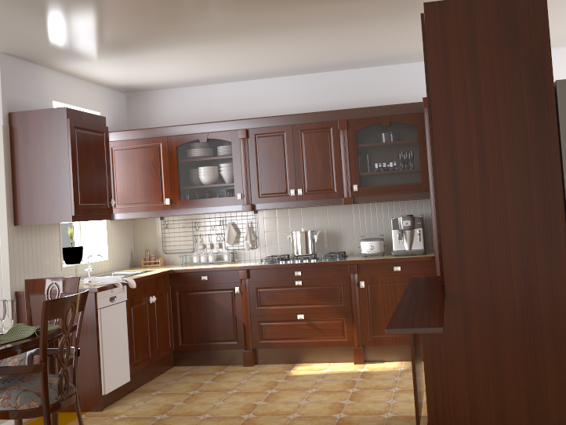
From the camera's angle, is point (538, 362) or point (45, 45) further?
point (45, 45)

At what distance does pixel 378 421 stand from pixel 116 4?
2.78 metres

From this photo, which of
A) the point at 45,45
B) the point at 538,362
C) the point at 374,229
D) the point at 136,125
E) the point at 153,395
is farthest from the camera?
the point at 136,125

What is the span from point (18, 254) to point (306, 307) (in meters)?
2.19

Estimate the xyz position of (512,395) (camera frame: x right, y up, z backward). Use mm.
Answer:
(1062, -846, -3217)

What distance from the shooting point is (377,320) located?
5.46 m

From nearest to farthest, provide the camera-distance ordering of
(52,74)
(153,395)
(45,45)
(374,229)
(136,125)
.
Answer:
(45,45), (153,395), (52,74), (374,229), (136,125)

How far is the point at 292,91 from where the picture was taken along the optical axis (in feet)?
20.3

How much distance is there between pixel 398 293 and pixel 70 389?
299 cm

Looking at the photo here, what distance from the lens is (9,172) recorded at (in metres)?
4.78

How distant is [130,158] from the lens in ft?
19.9

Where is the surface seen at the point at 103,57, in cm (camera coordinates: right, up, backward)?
(-131, 114, -508)

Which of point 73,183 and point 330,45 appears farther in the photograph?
point 330,45

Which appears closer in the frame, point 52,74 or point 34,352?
point 34,352

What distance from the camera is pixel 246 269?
5662 mm

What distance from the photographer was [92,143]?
4989mm

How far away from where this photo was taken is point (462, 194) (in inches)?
128

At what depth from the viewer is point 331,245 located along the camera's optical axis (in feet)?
20.1

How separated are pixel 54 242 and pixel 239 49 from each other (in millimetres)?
2004

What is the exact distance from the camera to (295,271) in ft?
18.3

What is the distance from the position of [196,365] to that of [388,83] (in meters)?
2.90

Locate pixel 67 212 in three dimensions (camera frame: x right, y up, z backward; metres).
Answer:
(-1.45, 0.01, -4.71)

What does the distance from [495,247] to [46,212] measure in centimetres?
301
